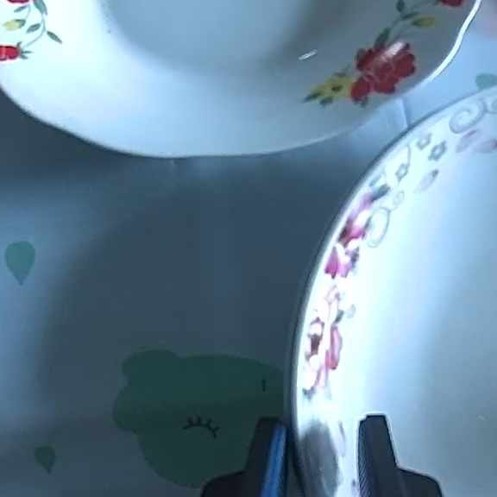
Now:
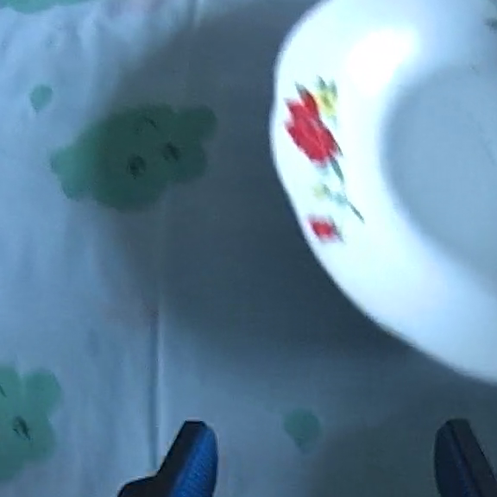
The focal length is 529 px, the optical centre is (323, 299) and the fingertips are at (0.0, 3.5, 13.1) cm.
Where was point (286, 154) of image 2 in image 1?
out of view
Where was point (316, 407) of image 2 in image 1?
[40, 231]
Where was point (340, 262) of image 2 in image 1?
[16, 79]
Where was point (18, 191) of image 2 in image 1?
out of view
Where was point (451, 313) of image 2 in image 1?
[147, 107]
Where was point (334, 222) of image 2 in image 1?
[22, 46]
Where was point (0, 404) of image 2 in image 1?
out of view
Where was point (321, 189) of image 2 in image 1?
[15, 23]
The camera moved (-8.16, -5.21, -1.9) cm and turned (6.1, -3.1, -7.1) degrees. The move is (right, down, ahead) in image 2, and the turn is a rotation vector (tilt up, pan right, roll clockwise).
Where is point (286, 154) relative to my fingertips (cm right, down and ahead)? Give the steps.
In image 1: out of view, so can't triangulate
Estimated depth ≈ 16.4 cm
Right of the camera ≈ -1.2 cm
Down from the camera ≈ -4.7 cm
From the fingertips = (right, down, depth) - fingertips = (-1.2, -4.7, 16.4) - (0.0, 3.5, 13.1) = (-1.2, -8.2, 3.3) cm
Is that point where the fingertips would close? no
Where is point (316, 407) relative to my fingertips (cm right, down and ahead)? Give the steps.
In image 1: (40, 231)
Lens distortion: too large to triangulate
Estimated depth ≈ 17.8 cm
Right of the camera = (x - centre x) * depth / focal length = (316 - 323) * 17.8 / 529 = -0.2 cm
Down from the camera = (y - centre y) * depth / focal length = (407 - 299) * 17.8 / 529 = 3.6 cm
From the fingertips = (right, down, depth) - fingertips = (-0.2, 3.6, 17.8) - (0.0, 3.5, 13.1) = (-0.2, 0.1, 4.7) cm
Is that point where the fingertips would close? no
